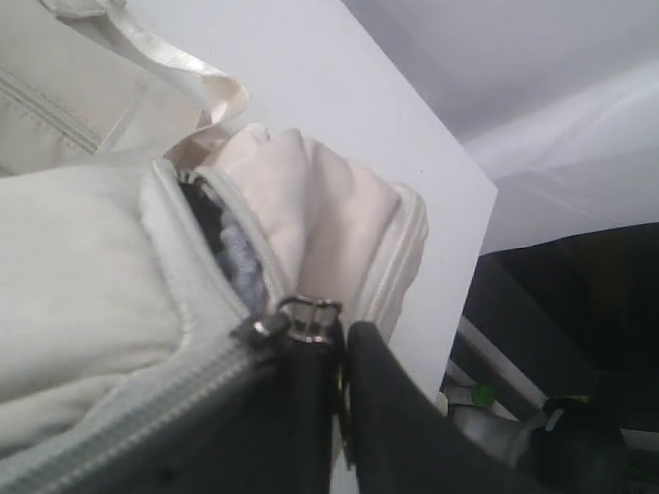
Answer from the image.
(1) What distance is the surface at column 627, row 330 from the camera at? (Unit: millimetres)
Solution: 1588 mm
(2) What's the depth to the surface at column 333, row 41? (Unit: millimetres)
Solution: 487 mm
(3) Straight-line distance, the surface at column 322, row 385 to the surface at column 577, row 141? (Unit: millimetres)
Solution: 557 mm
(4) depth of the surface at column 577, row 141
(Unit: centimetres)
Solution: 56.5 cm
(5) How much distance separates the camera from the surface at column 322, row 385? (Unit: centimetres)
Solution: 9.2 cm
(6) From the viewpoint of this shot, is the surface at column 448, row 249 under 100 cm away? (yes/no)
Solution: Yes
